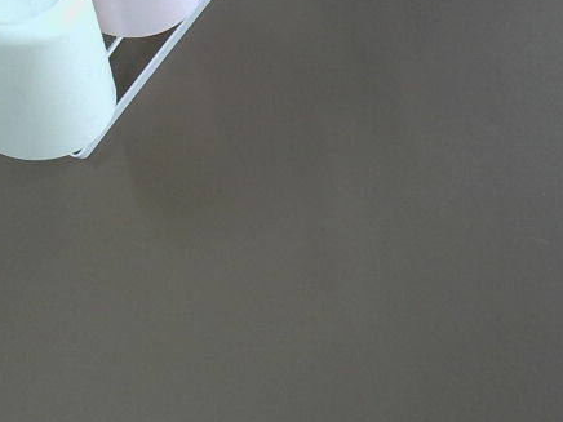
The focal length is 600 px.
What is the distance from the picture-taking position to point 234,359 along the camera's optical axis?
381 millimetres

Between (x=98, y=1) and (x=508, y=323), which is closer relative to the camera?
(x=98, y=1)

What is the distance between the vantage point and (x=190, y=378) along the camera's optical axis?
38.1 centimetres

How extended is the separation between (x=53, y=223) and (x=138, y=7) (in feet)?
0.548

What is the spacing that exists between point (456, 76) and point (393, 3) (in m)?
0.061

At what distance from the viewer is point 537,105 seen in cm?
38.5

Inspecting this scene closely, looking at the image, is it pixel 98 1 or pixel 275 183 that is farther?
pixel 275 183

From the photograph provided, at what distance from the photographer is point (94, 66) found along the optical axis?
0.858 ft

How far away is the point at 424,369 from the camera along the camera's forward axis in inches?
15.09

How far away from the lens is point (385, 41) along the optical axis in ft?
1.258

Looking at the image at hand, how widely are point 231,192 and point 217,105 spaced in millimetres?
57

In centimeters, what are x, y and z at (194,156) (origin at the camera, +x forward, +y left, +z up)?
(38.1, 5.6, 3.5)

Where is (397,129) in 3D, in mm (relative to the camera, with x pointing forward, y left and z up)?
(383, -73, 51)

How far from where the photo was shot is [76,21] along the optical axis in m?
0.232

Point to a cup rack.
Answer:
(187,25)

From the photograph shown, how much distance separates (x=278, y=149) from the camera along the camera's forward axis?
38.2 centimetres

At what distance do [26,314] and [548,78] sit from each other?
36.4cm
